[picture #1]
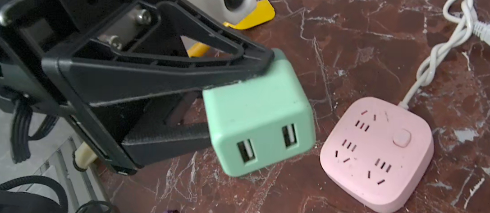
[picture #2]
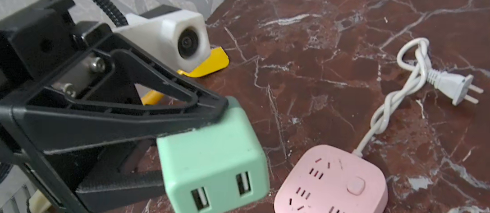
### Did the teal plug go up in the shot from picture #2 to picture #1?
yes

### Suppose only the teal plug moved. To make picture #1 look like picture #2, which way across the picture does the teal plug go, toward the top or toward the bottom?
toward the bottom

